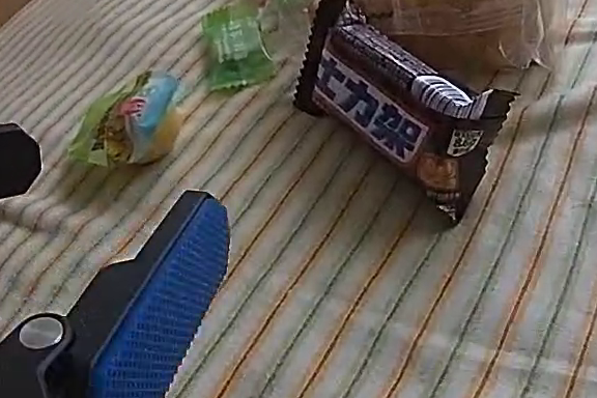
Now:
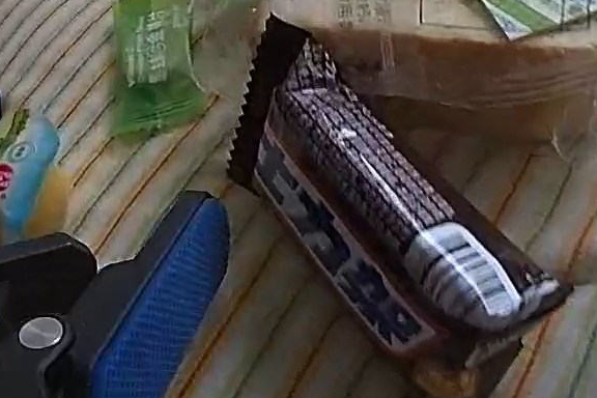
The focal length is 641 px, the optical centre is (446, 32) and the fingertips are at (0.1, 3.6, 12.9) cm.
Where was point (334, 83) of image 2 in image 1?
[365, 23]
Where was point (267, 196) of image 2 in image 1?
[324, 100]
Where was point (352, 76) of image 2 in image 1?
[376, 22]
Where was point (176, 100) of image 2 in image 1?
[254, 67]
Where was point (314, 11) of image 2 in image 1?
out of view
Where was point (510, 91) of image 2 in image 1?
[472, 23]
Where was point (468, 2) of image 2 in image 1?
out of view
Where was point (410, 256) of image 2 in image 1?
[412, 88]
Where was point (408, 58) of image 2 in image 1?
[410, 9]
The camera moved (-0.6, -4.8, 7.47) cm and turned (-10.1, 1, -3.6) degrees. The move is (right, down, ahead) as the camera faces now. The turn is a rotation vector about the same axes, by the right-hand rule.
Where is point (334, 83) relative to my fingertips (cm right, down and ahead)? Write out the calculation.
In image 1: (365, 23)
Lens distortion: small
Without the rotation = (365, 23) rotated by (10.1, -1, 3.6) degrees = (356, -97)
Shift in y = -97 - 83 = -180 px
Pixels from centre = -97 - 32 = -129 px
Depth = (focal length * move down - pixels from centre * move ahead) / shift = (641 * (-4.8) - (-129) * 7.47) / (-180) = (-3076.8 - (-963.63)) / (-180) = -2113.17 / (-180) = 11.7 cm
Right of the camera = (x - centre x) * depth / focal length = (334 - 446) * 11.7 / 641 = -2.0 cm
Down from the camera = (y - centre y) * depth / focal length = (83 - 32) * 11.7 / 641 = 0.9 cm
Offset = (right, down, depth) - fingertips = (-2.0, 0.9, 11.7) - (0.1, 3.6, 12.9) = (-2.1, -2.7, -1.2) cm
Between the fingers? no
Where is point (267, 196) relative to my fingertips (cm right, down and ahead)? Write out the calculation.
In image 1: (324, 100)
Lens distortion: significant, but it mostly cancels in the depth
Without the rotation = (324, 100) rotated by (10.1, -1, 3.6) degrees = (312, -21)
Shift in y = -21 - 196 = -217 px
Pixels from centre = -21 - 32 = -53 px
Depth = (focal length * move down - pixels from centre * move ahead) / shift = (641 * (-4.8) - (-53) * 7.47) / (-217) = (-3076.8 - (-395.91)) / (-217) = -2680.89 / (-217) = 12.4 cm
Right of the camera ~ -3.7 cm
Down from the camera ~ 3.4 cm
Offset = (right, down, depth) - fingertips = (-3.7, 3.4, 12.4) - (0.1, 3.6, 12.9) = (-3.8, -0.2, -0.5) cm
Between the fingers? maybe
